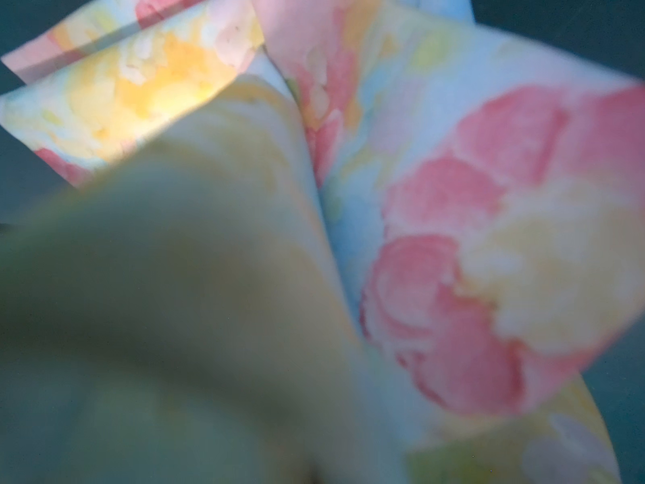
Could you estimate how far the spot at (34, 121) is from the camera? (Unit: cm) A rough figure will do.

Approx. 13 centimetres

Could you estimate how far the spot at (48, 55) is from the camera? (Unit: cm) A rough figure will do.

Approx. 12 centimetres

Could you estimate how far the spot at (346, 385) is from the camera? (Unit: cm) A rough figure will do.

Approx. 7 centimetres

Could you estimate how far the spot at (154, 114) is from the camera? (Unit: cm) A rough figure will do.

Approx. 12 centimetres

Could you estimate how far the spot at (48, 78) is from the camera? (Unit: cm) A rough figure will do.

Approx. 12 centimetres

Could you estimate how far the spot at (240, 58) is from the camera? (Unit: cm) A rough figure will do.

Approx. 10 centimetres

